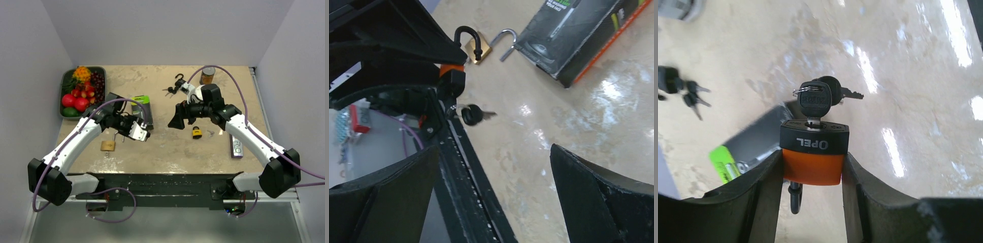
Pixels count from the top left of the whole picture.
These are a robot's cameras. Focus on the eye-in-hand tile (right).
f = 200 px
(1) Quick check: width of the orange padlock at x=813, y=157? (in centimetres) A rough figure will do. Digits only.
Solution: 4
